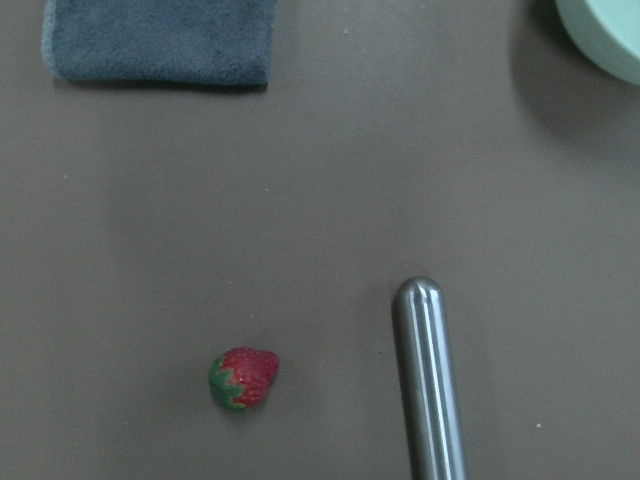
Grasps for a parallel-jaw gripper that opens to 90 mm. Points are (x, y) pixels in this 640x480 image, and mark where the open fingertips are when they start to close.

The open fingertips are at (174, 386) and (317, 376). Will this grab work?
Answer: Yes

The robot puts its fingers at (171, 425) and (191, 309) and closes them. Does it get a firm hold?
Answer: No

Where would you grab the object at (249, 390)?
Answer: [[201, 344], [285, 399]]

